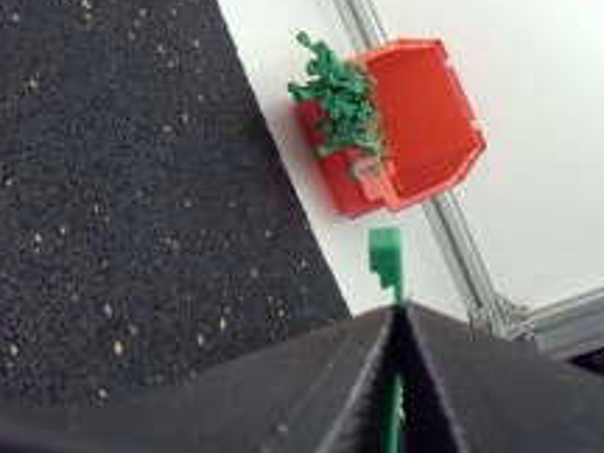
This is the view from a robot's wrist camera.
Prompt: Give me the depth of the red box located at (418, 124). [cm] Number only.
Response: 73.5

Prompt: How far does the red box located at (418, 124) sit from point (437, 180), in cm? Number only.
Response: 15.0

Prompt: If I'm looking through this camera, how far away is point (90, 171), in cm? Number only.
Response: 33.5

Prompt: Judging from the image, how far is point (23, 258) from point (281, 46), in cm? Number only.
Response: 42.2

Prompt: whats closer to the camera point (515, 9) or point (281, 46)
Response: point (281, 46)

Prompt: How far into the scene is point (174, 320), counting from the camera, in cm? Number only.
Response: 35.6

